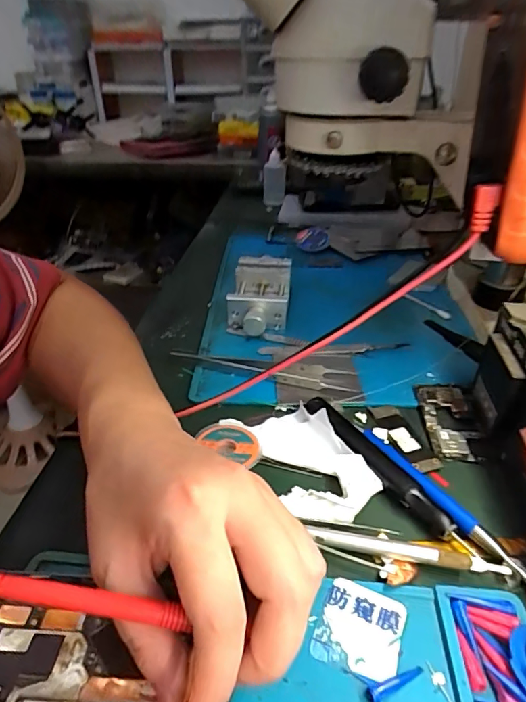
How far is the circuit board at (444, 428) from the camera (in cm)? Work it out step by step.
Endpoints: (439, 385), (463, 461)
Actual size ≈ 5.6 cm
Size in pixels = √((463 − 439)² + (461 − 385)²) = 80 px
Focal length ≈ 460 px
Distance = focal length × actual size / size in pixels = 460 × 5.6 / 80 = 32.2 cm
